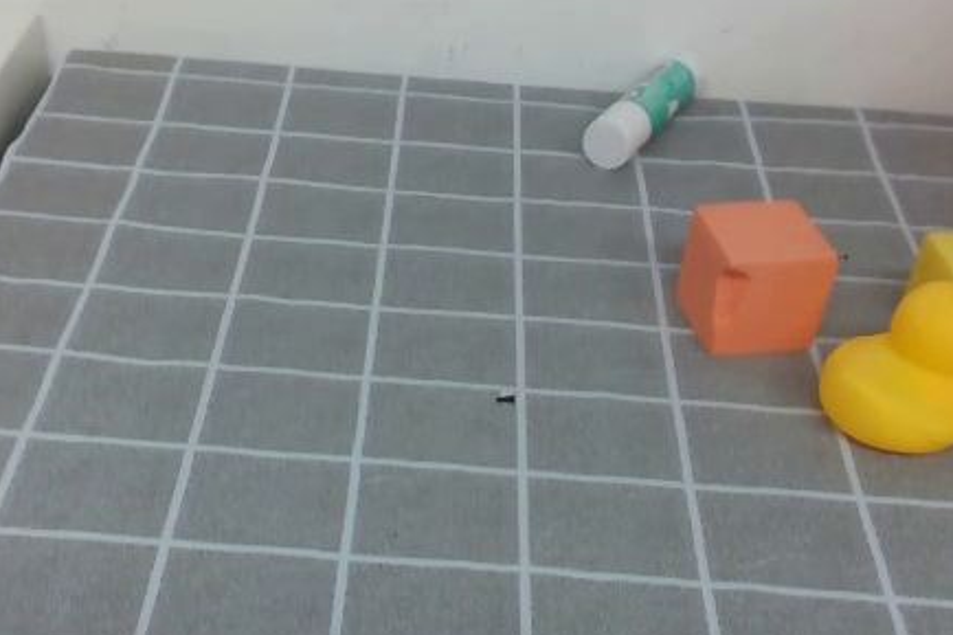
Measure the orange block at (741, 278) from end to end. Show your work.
Actual size ~ 5.2 cm
Edge pixels: (678, 281), (834, 275)
Size in the image = sqrt((834 - 678)**2 + (281 - 275)**2) = 156 px
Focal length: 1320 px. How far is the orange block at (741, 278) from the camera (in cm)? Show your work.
Distance = focal length * actual size / size in the image = 1320 * 5.2 / 156 = 44.0 cm
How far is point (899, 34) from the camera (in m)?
0.565
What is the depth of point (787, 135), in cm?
56.7
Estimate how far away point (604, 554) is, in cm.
37.1
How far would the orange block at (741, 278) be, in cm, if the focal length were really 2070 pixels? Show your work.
Distance = focal length * actual size / size in the image = 2070 * 5.2 / 156 = 69.0 cm
